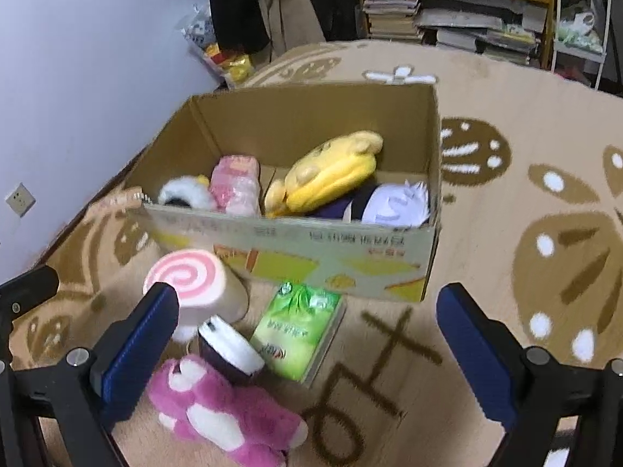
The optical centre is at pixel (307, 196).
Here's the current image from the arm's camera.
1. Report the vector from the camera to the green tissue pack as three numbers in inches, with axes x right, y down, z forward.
-0.3, 3.9, 8.9
